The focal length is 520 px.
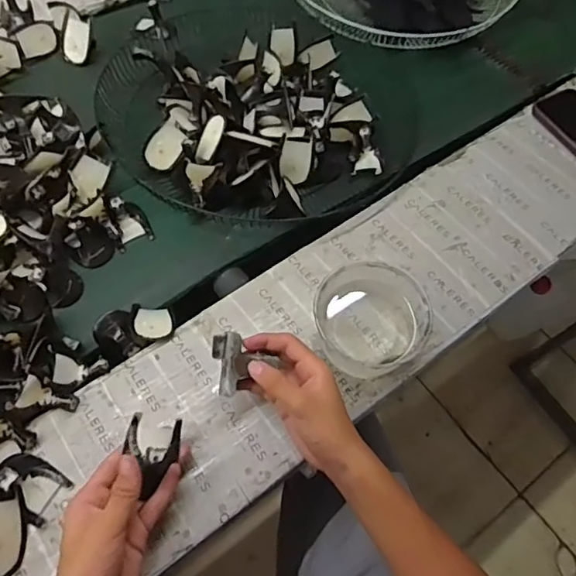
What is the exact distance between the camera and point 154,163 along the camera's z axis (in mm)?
677

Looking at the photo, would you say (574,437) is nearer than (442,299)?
No

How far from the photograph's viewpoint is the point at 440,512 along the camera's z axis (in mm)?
1314

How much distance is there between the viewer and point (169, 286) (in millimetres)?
628

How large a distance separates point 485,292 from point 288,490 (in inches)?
15.79

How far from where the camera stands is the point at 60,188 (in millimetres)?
651

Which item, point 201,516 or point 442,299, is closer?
point 201,516

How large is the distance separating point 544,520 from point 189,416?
112.1cm

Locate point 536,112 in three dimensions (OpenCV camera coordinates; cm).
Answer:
(35.2, -24.8, 73.5)

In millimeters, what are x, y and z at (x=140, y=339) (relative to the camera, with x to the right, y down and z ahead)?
(-163, 57, 573)

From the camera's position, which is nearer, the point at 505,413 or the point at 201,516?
the point at 201,516

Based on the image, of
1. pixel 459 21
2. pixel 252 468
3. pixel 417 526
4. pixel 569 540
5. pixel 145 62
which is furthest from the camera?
pixel 569 540

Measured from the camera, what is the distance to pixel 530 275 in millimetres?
620

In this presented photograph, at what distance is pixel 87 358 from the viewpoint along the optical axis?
22.88 inches

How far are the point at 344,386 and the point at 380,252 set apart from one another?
0.573 ft

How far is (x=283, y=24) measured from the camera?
83.4 centimetres

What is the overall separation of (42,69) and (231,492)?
2.272 ft

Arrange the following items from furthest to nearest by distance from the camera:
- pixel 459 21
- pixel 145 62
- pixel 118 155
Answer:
pixel 459 21
pixel 145 62
pixel 118 155

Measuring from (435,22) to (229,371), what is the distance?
73.3 cm

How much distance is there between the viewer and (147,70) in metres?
0.779

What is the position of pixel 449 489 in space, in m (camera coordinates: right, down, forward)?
(0.411, 0.513, 1.323)

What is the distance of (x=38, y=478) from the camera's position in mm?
493

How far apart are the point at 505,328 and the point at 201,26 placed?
1.110 meters
